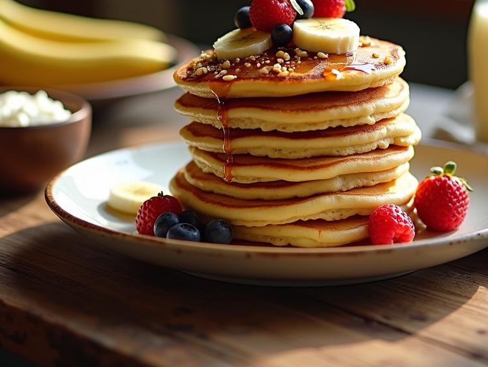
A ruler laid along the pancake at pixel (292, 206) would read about 118 millimetres.
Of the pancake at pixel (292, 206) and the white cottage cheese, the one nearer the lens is the pancake.
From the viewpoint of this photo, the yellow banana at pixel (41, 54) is 1092 millimetres away.
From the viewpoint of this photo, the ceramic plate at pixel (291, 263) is 721 millimetres away.
